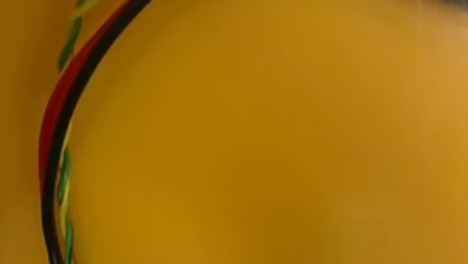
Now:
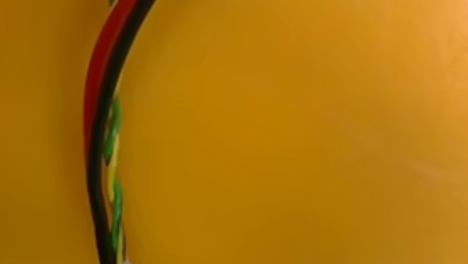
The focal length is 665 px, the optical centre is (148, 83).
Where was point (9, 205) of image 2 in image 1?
out of view
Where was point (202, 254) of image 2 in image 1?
out of view
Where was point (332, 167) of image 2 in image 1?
[252, 207]
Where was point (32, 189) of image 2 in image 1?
out of view
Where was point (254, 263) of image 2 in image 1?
out of view
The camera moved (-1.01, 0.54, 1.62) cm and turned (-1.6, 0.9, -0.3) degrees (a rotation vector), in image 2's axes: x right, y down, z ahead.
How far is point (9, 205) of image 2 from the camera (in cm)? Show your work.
Match in image 1: out of view, so can't triangulate
Depth by eye: about 9.1 cm
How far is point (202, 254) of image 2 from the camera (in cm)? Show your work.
Match in image 1: out of view, so can't triangulate
Depth by eye: about 9.3 cm
